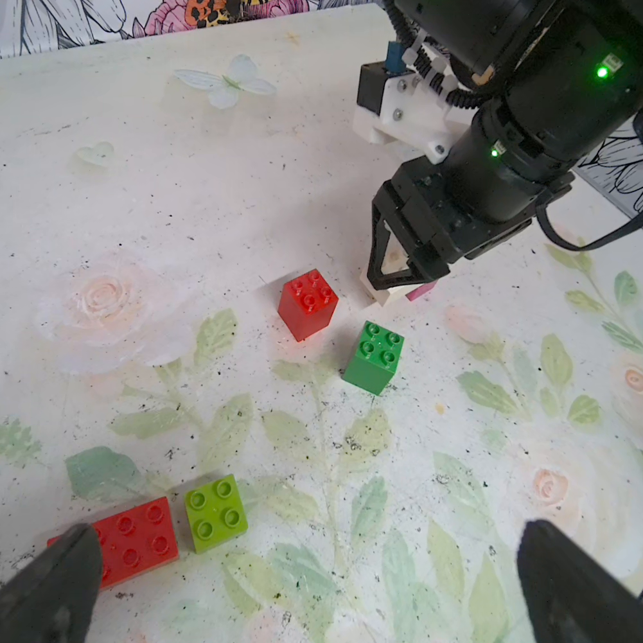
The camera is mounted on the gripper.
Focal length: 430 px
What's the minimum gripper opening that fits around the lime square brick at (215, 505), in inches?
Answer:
1.2 inches
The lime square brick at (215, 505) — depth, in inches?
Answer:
10.0 inches
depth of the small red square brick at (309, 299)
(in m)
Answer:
0.323 metres
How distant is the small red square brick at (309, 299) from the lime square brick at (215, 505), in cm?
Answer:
14.4 centimetres
